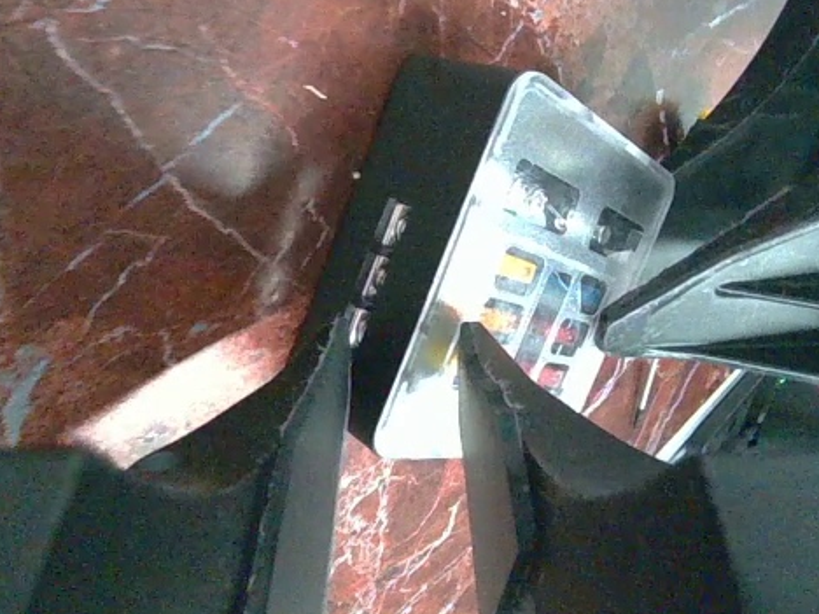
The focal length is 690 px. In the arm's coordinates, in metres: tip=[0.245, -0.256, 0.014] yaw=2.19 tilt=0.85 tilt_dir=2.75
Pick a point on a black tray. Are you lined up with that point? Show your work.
Black tray: pixel (431, 149)
Where the gripper would land if it went straight down: (377, 329)
Gap right in the image ≈ 0.018 m
Gap up in the image ≈ 0.036 m
Image right, in the arm's axes = (cos(yaw), sin(yaw)) = (cos(2.19), sin(2.19)) = (-0.580, 0.814)
Image up, in the arm's axes = (-sin(yaw), cos(yaw)) = (-0.814, -0.580)
Move = gap right * image right + gap up * image up = 0.018 * (-0.580, 0.814) + 0.036 * (-0.814, -0.580) = (-0.040, -0.006) m
New position = tip + move = (0.245, -0.256) + (-0.040, -0.006) = (0.205, -0.262) m
Distance to move = sqrt((-0.040)^2 + (-0.006)^2) = 0.040 m
Lined up (within 0.02 m)? 0.040 >= 0.02, so no
